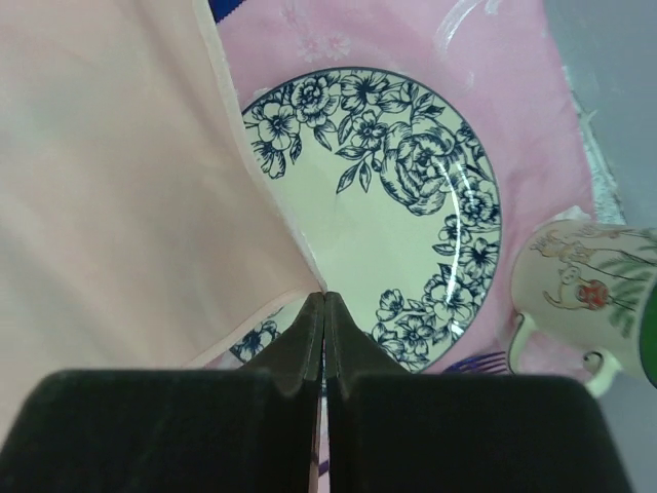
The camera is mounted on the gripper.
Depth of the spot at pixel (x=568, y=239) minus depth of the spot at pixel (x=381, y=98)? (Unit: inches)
1.6in
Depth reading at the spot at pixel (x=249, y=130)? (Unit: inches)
9.5in
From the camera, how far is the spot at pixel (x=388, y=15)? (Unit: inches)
10.3in
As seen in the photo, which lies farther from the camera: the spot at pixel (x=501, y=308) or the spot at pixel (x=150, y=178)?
the spot at pixel (x=501, y=308)
